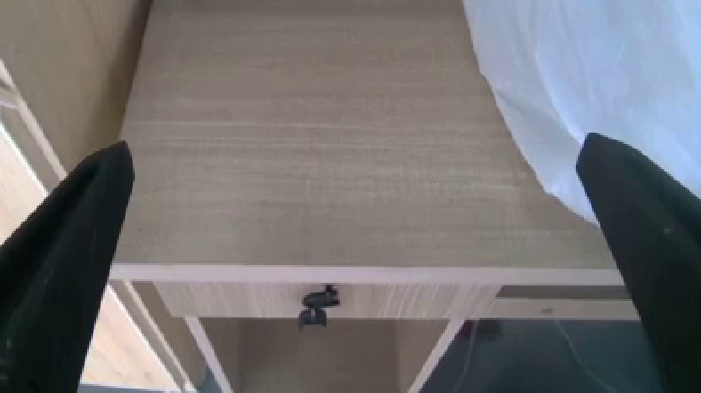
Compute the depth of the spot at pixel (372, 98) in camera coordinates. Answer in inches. ~20.1 in
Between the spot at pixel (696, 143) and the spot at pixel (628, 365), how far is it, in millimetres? ~889 mm
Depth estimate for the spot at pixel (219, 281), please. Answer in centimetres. ~42.7 cm
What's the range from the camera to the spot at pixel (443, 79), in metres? ~0.531 m
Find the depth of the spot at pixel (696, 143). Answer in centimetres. ~38.5 cm
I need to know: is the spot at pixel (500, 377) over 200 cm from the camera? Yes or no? no
